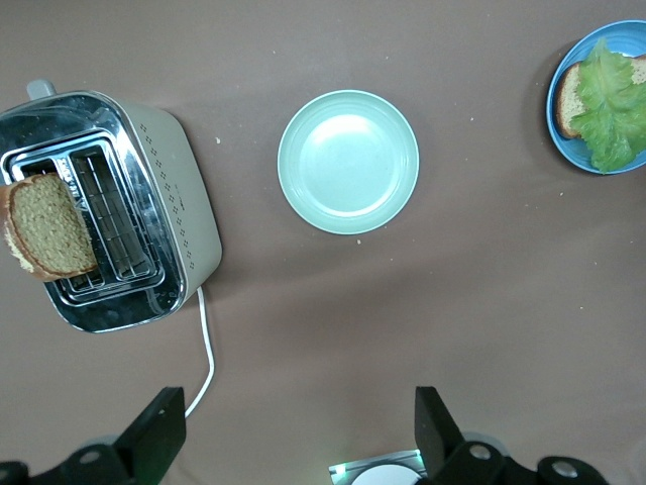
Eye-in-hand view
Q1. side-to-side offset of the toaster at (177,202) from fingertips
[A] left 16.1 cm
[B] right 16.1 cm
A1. A

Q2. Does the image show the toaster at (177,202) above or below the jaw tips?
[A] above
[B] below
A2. A

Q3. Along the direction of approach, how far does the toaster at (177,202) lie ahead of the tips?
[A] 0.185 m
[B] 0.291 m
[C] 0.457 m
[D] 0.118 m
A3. B

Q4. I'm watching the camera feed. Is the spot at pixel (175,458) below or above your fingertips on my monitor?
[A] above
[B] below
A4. B

